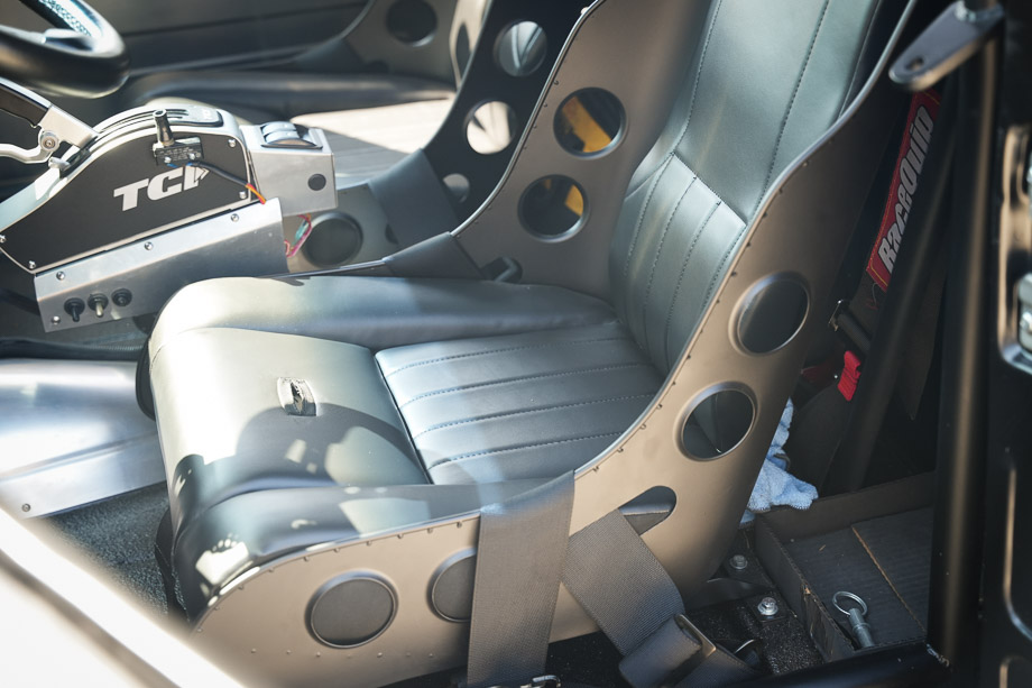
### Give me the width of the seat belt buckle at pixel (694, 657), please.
About 0.06 m.

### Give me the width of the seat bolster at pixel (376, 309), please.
About 0.08 m.

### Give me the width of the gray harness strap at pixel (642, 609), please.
About 0.08 m.

